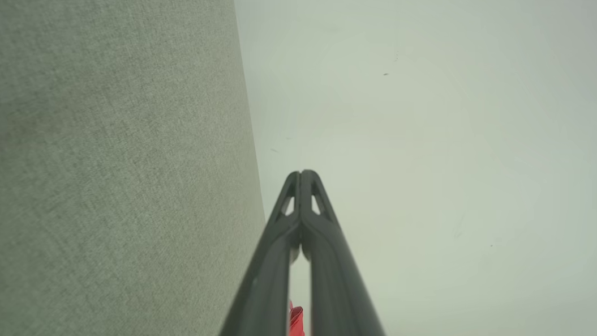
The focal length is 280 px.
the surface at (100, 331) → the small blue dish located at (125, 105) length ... No small blue dish in this image
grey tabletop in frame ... Yes
